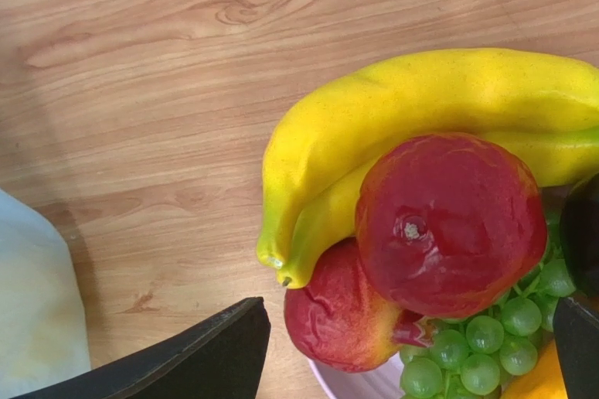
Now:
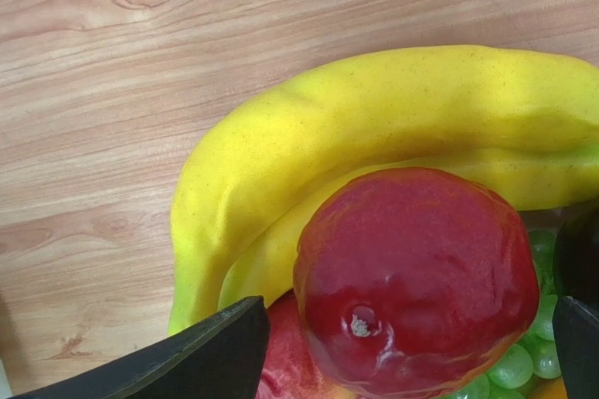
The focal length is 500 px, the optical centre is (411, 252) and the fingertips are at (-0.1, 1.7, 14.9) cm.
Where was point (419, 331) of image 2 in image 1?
[455, 237]
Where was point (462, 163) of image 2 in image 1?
[489, 140]
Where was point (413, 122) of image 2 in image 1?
[454, 101]
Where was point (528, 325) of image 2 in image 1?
[537, 259]
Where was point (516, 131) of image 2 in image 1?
[532, 111]
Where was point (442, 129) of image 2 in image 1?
[476, 107]
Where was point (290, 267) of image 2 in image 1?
[349, 212]
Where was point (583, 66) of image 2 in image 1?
[584, 64]
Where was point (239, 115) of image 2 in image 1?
[322, 91]
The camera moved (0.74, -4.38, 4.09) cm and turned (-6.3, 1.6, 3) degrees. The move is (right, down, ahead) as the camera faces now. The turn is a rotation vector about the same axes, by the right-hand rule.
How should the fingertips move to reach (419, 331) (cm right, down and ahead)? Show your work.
In image 1: (455, 237)
Lens distortion: small
With the camera's turn undone = (455, 237) rotated by (6.3, -1.6, -3) degrees = (439, 180)
Parallax in y = 180 - 331 = -151 px
Pixels from centre = 180 - 252 = -72 px
Depth = (focal length × move down - pixels from centre × move ahead) / parallax = (500 × (-4.38) - (-72) × 4.09) / (-151) = (-2190 - (-294.48)) / (-151) = -1895.52 / (-151) = 12.6 cm
Right of the camera = (x - centre x) × depth / focal length = (419 - 411) × 12.6 / 500 = 0.2 cm
Down from the camera = (y - centre y) × depth / focal length = (331 - 252) × 12.6 / 500 = 2.0 cm
Offset = (right, down, depth) - fingertips = (0.2, 2.0, 12.6) - (-0.1, 1.7, 14.9) = (0.3, 0.3, -2.3) cm
Would the fingertips close on that exact spot? maybe
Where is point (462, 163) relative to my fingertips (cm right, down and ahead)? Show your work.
In image 1: (489, 140)
Lens distortion: small
With the camera's turn undone = (489, 140) rotated by (6.3, -1.6, -3) degrees = (469, 77)
Parallax in y = 77 - 163 = -86 px
Pixels from centre = 77 - 252 = -175 px
Depth = (focal length × move down - pixels from centre × move ahead) / parallax = (500 × (-4.38) - (-175) × 4.09) / (-86) = (-2190 - (-715.75)) / (-86) = -1474.25 / (-86) = 17.1 cm
Right of the camera = (x - centre x) × depth / focal length = (462 - 411) × 17.1 / 500 = 1.7 cm
Down from the camera = (y - centre y) × depth / focal length = (163 - 252) × 17.1 / 500 = -3.0 cm
Offset = (right, down, depth) - fingertips = (1.7, -3.0, 17.1) - (-0.1, 1.7, 14.9) = (1.8, -4.7, 2.2) cm
Would the fingertips close on that exact spot? no
